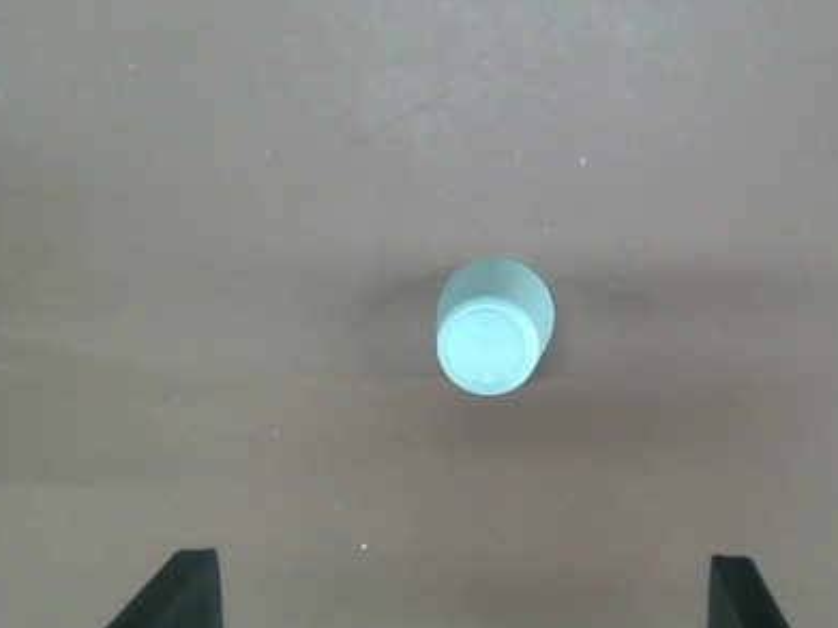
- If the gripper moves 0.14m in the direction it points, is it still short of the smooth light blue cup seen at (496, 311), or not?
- yes
